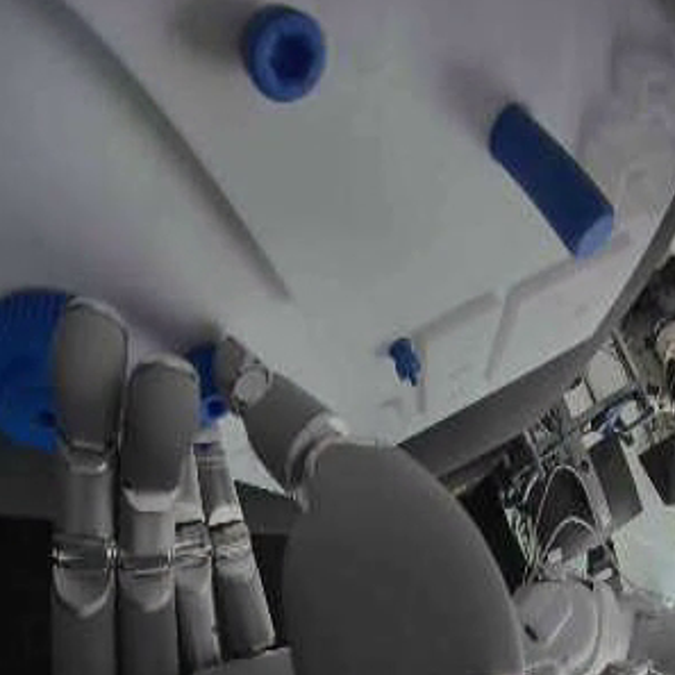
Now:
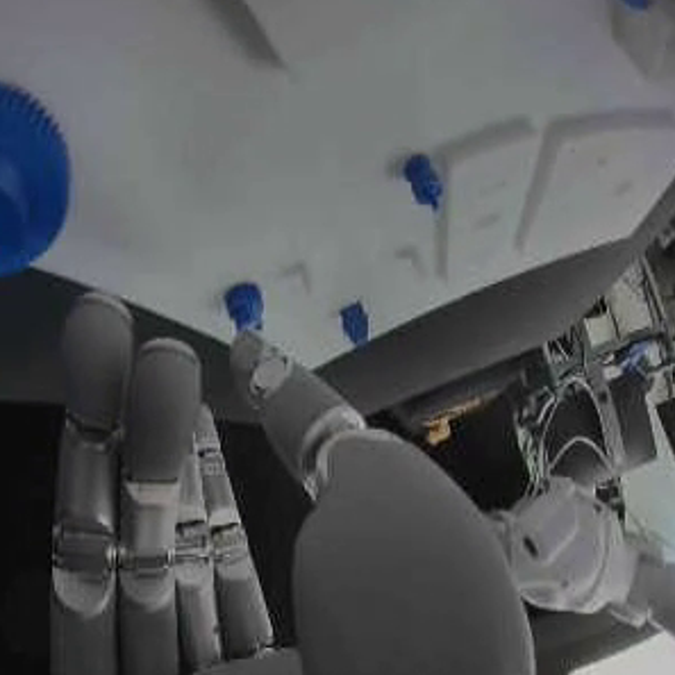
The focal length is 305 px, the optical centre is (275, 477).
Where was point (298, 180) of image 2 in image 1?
[304, 370]
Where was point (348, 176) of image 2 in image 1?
[344, 362]
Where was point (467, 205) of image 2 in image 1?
[441, 365]
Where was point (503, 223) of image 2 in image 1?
[474, 367]
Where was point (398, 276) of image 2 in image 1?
[384, 419]
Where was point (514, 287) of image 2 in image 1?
[489, 402]
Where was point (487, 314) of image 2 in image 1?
[465, 427]
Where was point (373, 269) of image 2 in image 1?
[363, 418]
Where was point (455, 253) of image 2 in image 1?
[433, 396]
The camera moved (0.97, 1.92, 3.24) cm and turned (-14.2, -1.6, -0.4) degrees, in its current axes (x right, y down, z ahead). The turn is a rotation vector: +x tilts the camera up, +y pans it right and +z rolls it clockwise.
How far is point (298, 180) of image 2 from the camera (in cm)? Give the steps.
In image 1: (304, 370)
Lens distortion: too large to triangulate
Depth by eye ≈ 10.5 cm
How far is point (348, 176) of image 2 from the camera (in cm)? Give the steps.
In image 1: (344, 362)
Lens distortion: too large to triangulate
Depth by eye ≈ 10.7 cm
